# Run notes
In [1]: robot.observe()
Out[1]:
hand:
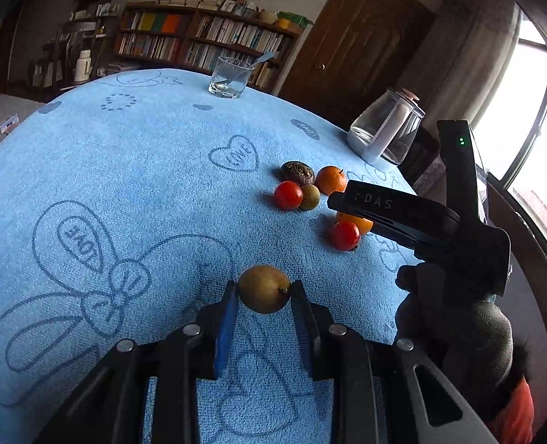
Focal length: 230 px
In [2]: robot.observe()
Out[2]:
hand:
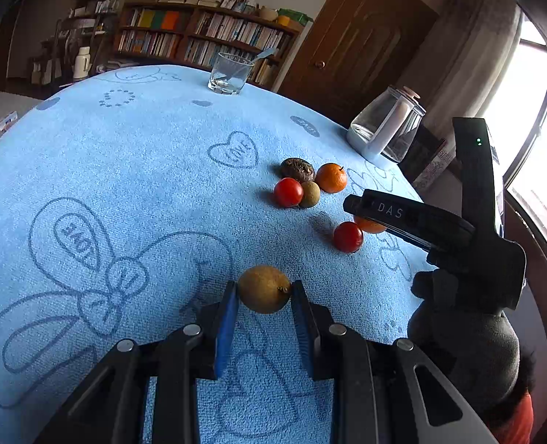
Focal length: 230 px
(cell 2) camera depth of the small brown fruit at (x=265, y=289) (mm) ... 107
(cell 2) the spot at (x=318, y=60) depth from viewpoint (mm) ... 1464
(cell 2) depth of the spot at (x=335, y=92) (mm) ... 1614
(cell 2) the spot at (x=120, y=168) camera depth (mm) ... 153
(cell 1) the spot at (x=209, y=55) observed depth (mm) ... 1380
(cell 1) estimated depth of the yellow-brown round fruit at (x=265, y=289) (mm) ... 108
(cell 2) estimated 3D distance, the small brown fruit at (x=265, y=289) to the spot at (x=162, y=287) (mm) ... 60
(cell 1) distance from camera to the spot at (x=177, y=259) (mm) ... 135
